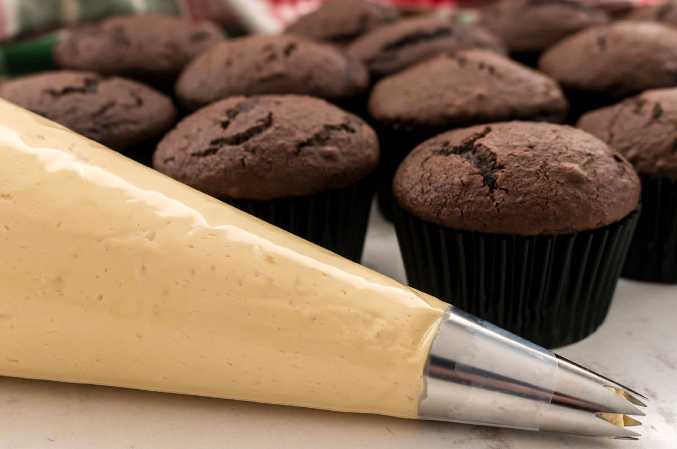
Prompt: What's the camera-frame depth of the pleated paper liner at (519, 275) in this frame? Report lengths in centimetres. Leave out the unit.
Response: 25.6

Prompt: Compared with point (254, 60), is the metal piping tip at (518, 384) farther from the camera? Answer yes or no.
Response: no

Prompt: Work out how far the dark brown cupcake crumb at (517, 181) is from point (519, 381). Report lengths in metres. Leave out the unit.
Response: 0.057

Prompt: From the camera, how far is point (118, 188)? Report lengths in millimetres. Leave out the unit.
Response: 237

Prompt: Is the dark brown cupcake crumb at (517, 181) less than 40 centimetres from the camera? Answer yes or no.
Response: yes

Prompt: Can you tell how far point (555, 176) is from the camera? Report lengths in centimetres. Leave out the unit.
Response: 24.6

